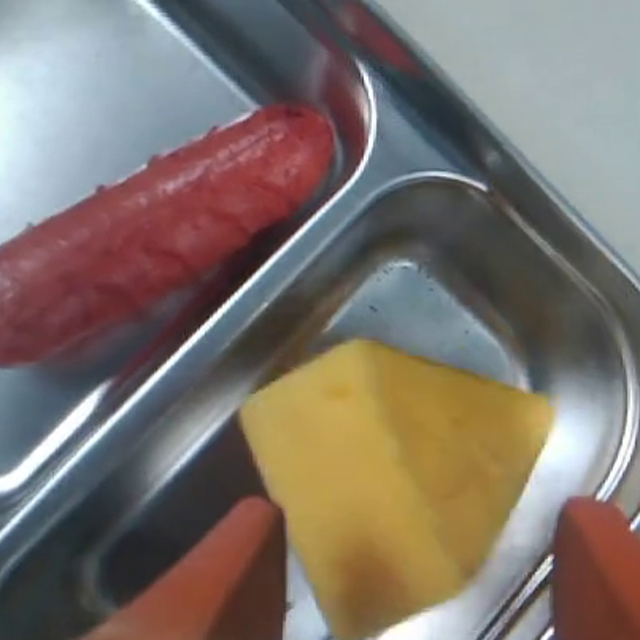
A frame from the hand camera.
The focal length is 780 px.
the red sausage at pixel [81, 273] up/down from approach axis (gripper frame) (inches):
up by 1.0
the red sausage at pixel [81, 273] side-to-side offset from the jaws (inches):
left by 3.0
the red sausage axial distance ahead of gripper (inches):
2.7
